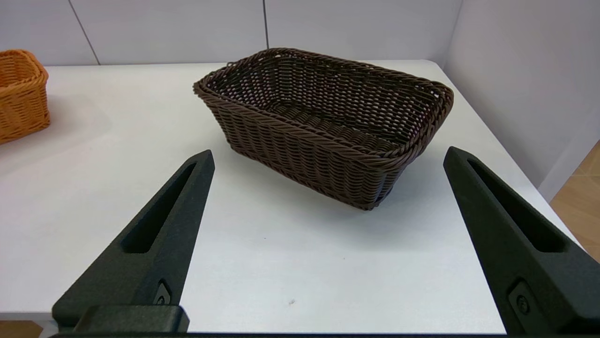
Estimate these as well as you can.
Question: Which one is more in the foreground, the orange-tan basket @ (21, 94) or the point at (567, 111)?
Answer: The point at (567, 111)

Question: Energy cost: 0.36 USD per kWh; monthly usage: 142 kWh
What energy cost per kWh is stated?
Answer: The stated energy cost is 0.36 USD per kWh.

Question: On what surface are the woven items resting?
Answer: On a white table

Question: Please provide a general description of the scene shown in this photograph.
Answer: The photograph shows a white table with an empty dark brown woven basket near its far side and part of an orange-tan woven basket at the left edge. Two black gripper fingers extend into view from the lower left and lower right. Pale panels stand behind the table and to its right.

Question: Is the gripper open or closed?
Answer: The gripper is open.

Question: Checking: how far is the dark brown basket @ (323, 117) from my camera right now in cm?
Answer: Approx. 49.1 centimeters

